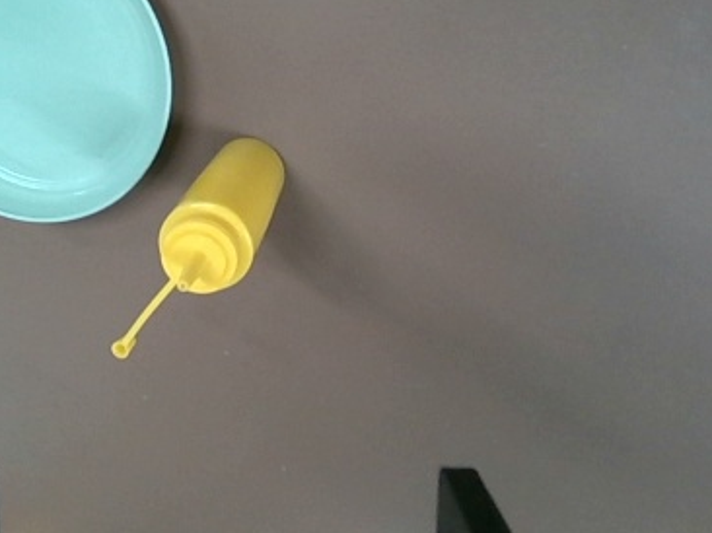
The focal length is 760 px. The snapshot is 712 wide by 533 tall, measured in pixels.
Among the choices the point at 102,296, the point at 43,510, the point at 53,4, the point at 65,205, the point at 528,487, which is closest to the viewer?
the point at 53,4

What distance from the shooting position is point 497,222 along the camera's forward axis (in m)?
0.499

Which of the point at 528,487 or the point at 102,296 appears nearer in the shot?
the point at 102,296

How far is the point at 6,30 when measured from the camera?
1.504 ft

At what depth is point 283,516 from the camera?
2.003ft

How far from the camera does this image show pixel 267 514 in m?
0.611

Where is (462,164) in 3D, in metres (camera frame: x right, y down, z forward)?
(0.066, -0.065, 0.484)

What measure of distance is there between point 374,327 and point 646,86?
0.761ft

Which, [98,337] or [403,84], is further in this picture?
[98,337]

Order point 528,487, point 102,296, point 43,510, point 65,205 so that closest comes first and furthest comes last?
point 65,205 → point 102,296 → point 528,487 → point 43,510

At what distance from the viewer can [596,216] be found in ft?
1.621

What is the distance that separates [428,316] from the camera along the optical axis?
20.83 inches

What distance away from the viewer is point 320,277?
52.2cm

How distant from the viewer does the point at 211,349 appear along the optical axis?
1.811ft

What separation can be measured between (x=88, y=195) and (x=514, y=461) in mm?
359

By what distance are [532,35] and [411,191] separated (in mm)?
120

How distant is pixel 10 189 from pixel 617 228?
0.404 metres

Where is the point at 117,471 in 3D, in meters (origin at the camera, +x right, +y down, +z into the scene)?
(-0.194, 0.167, 0.606)

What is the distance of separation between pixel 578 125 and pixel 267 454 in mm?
329

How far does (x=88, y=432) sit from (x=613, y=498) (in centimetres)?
40.0

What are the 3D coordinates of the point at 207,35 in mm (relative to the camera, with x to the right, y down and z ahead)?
(-94, -146, 460)

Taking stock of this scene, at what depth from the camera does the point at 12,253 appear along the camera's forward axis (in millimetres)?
532

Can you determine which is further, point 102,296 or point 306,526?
point 306,526
